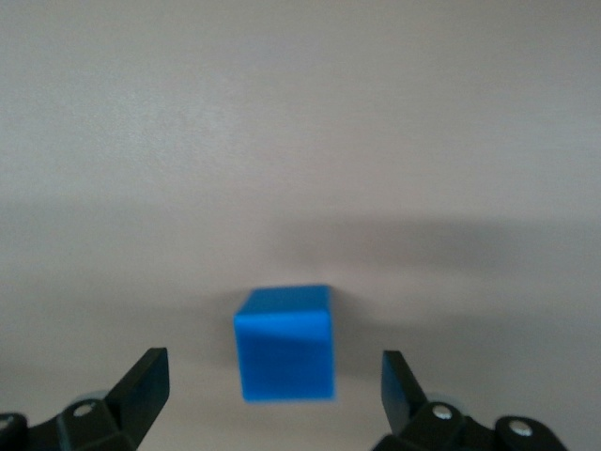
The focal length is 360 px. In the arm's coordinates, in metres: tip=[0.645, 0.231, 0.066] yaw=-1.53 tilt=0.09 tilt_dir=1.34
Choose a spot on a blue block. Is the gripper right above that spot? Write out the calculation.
Blue block: at (283, 324)
Spot straight below the gripper: (285, 337)
Error right in the image ≈ -0.001 m
Error up in the image ≈ 0.007 m
Image right, in the arm's axes = (cos(yaw), sin(yaw)) = (cos(-1.53), sin(-1.53)) = (0.041, -0.999)
Image up, in the arm's axes = (-sin(yaw), cos(yaw)) = (0.999, 0.041)
Move = error right * image right + error up * image up = -0.001 * (0.041, -0.999) + 0.007 * (0.999, 0.041) = (0.007, 0.001) m
New position = tip + move = (0.645, 0.231) + (0.007, 0.001) = (0.652, 0.232) m
Length of the move = sqrt(0.007^2 + 0.001^2) = 0.007 m
Lined up (within 0.02 m)? 0.007 < 0.02, so yes
